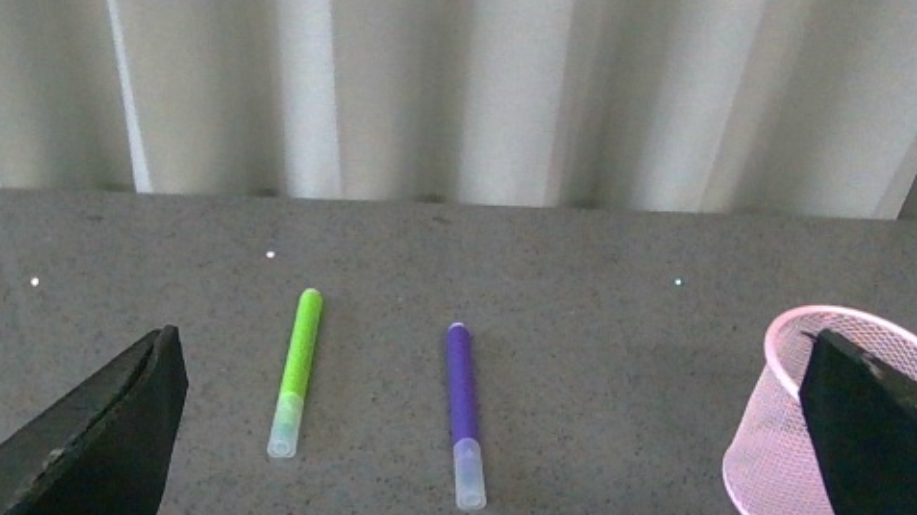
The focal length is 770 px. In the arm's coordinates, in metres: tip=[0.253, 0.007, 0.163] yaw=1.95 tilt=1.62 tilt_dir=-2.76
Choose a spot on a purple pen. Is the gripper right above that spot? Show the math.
Purple pen: at (466, 446)
Going straight down, the gripper lands: below the picture
Gap right in the picture ~ 0.025 m
Gap up in the picture ~ 0.233 m
Picture right, in the arm's axes = (cos(yaw), sin(yaw)) = (cos(1.95), sin(1.95)) = (-0.370, 0.929)
Picture up, in the arm's axes = (-sin(yaw), cos(yaw)) = (-0.929, -0.370)
Move = gap right * picture right + gap up * picture up = 0.025 * (-0.370, 0.929) + 0.233 * (-0.929, -0.370) = (-0.226, -0.063) m
Goal = tip + move = (0.253, 0.007) + (-0.226, -0.063) = (0.027, -0.056) m
Distance to move = sqrt((-0.226)**2 + (-0.063)**2) = 0.235 m
Lined up (within 0.02 m)? 0.235 >= 0.02, so no
